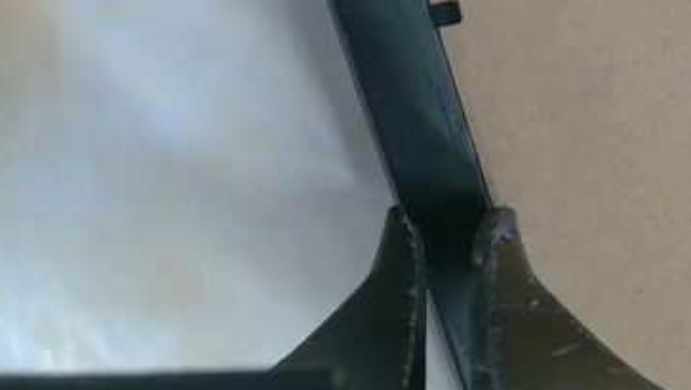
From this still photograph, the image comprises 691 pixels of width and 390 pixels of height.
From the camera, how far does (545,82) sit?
151 millimetres

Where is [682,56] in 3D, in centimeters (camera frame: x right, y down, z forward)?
(6.6, -2.7, 15.2)

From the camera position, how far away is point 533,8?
5.77 inches

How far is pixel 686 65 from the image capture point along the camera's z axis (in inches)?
6.00

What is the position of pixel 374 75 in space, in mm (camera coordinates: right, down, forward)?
(5, -21, 142)

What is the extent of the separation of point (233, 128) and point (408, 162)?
3.3 cm

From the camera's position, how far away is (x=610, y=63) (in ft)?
0.495

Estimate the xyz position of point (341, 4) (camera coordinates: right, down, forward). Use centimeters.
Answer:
(0.0, -3.2, 13.8)

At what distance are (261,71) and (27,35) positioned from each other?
39mm

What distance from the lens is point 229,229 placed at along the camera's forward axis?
0.158 metres

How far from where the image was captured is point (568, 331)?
0.088 m

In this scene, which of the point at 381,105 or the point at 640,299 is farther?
the point at 640,299

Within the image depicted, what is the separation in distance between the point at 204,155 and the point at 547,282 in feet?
0.241

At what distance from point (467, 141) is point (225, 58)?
45mm

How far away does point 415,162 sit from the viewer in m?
0.147

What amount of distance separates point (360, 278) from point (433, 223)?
0.144 ft

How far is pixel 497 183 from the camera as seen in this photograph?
15.5 centimetres

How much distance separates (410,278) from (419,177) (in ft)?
0.121

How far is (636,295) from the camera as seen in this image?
0.164m
